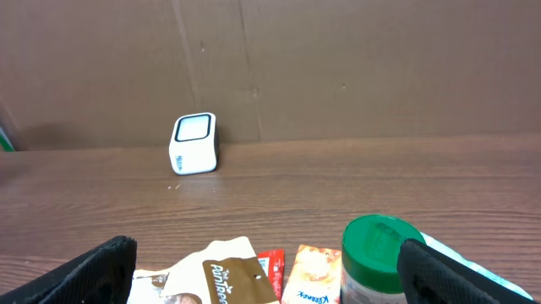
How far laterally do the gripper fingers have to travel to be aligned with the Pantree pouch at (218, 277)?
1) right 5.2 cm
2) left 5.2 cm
2) left 5.2 cm
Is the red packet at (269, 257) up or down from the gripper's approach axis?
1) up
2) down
2) down
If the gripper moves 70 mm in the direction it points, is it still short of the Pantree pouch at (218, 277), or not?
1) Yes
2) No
1) Yes
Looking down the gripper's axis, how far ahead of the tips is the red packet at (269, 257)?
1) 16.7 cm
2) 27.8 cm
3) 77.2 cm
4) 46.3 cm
1) 16.7 cm
